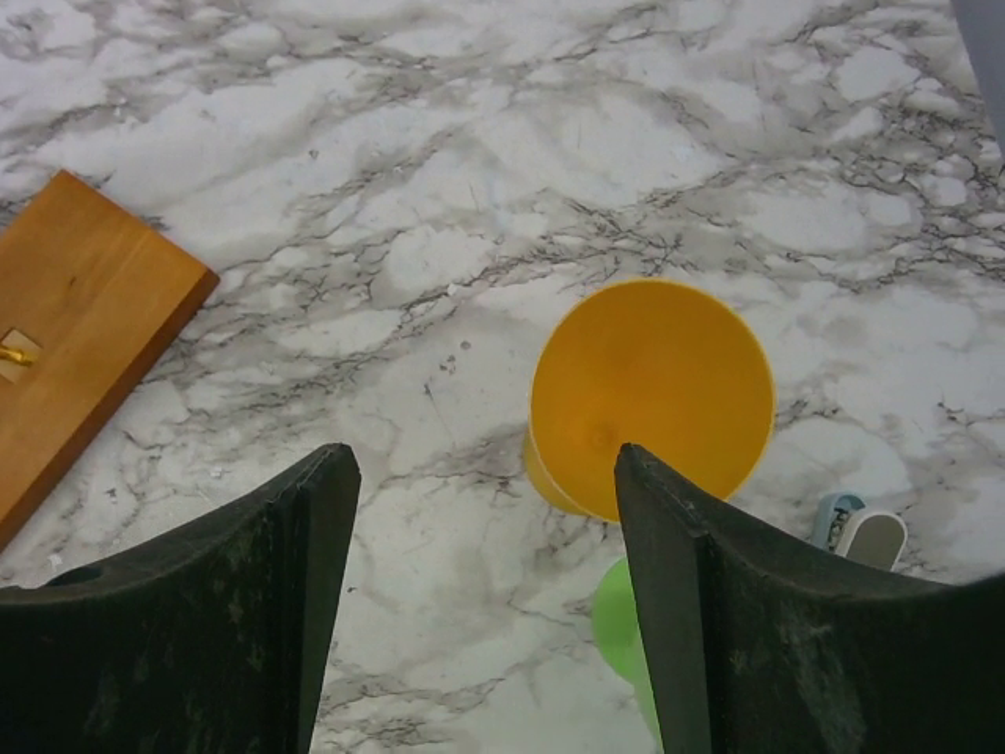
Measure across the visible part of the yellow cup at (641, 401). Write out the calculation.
Real size ≈ 8.0 cm
Endpoints: (533, 387), (773, 418)
Size in pixels = √((773 - 533)² + (418 - 387)²) = 242 px
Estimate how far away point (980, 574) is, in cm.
35.1
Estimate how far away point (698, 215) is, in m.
0.397
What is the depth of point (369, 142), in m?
0.407
